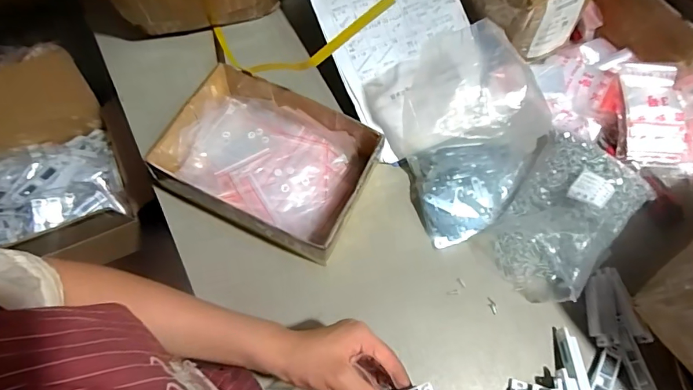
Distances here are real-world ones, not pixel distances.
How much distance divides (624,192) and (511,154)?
0.481 feet

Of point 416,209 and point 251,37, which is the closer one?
point 416,209

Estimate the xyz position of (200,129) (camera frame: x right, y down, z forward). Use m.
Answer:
(-0.200, -0.090, 0.608)

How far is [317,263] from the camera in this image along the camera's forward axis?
56.4 cm

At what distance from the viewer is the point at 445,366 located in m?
0.521

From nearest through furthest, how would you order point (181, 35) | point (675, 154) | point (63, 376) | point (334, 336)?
point (63, 376)
point (334, 336)
point (675, 154)
point (181, 35)

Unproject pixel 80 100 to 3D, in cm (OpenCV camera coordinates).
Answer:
(-47.3, -16.8, 79.2)

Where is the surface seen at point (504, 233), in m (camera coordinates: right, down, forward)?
(0.211, 0.051, 0.594)

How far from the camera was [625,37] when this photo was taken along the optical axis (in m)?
0.688

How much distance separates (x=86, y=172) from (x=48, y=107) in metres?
0.130

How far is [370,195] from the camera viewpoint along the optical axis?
0.616 m

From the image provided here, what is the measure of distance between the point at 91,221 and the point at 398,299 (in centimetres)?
45.0

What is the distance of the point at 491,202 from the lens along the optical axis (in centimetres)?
58.2

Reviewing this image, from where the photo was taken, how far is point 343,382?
1.329ft

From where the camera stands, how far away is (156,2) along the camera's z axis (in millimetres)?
579

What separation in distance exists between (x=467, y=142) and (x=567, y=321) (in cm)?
25.8

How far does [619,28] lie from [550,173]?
0.297 metres

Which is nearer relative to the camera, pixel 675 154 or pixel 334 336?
pixel 334 336

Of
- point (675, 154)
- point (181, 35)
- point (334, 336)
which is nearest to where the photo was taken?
point (334, 336)

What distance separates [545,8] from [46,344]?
65.3 centimetres

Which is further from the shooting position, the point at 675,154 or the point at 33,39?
the point at 33,39

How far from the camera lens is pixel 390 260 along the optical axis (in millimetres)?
582

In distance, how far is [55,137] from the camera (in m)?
0.816
